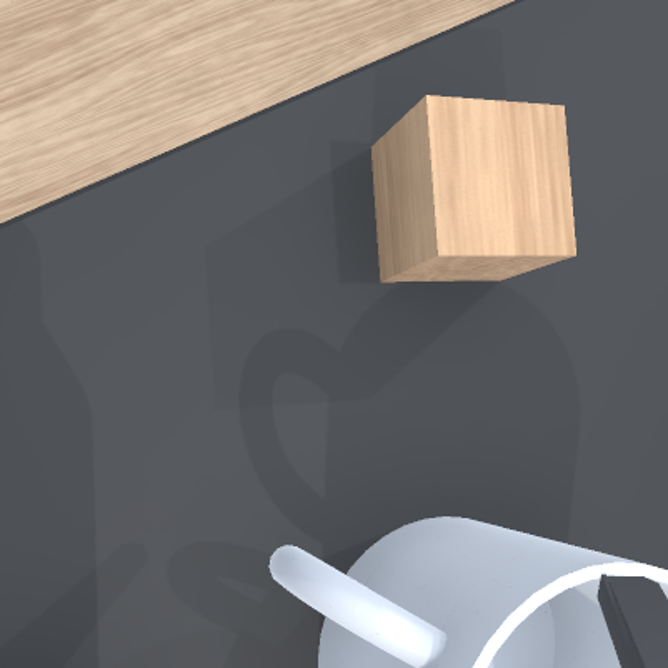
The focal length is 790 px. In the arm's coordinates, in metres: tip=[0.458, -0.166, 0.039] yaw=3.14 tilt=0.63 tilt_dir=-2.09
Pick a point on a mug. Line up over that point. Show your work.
Mug: pixel (472, 612)
Where the gripper would land if lowered straight down: (183, 493)
Error right in the image: about 0.056 m
Error up in the image: about -0.020 m
Image right, in the arm's axes = (cos(yaw), sin(yaw)) = (cos(3.14), sin(3.14)) = (-1.000, 0.002)
Image up, in the arm's axes = (-sin(yaw), cos(yaw)) = (-0.002, -1.000)
Move = error right * image right + error up * image up = 0.056 * (-1.000, 0.002) + (-0.020) * (-0.002, -1.000) = (-0.056, 0.020) m
Goal = tip + move = (0.458, -0.166) + (-0.056, 0.020) = (0.402, -0.146) m
Length of the move = sqrt((-0.056)^2 + 0.020^2) = 0.059 m
Lined up before moving (within 0.02 m)? 0.059 >= 0.02, so no
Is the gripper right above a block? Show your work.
Block: pixel (472, 190)
Where the gripper would land if lowered straight down: (183, 493)
Error right in the image: about 0.072 m
Error up in the image: about 0.089 m
Image right, in the arm's axes = (cos(yaw), sin(yaw)) = (cos(3.14), sin(3.14)) = (-1.000, 0.002)
Image up, in the arm's axes = (-sin(yaw), cos(yaw)) = (-0.002, -1.000)
Move = error right * image right + error up * image up = 0.072 * (-1.000, 0.002) + 0.089 * (-0.002, -1.000) = (-0.072, -0.089) m
Goal = tip + move = (0.458, -0.166) + (-0.072, -0.089) = (0.386, -0.255) m
Length of the move = sqrt((-0.072)^2 + (-0.089)^2) = 0.114 m
Lined up (within 0.02 m)? 0.114 >= 0.02, so no
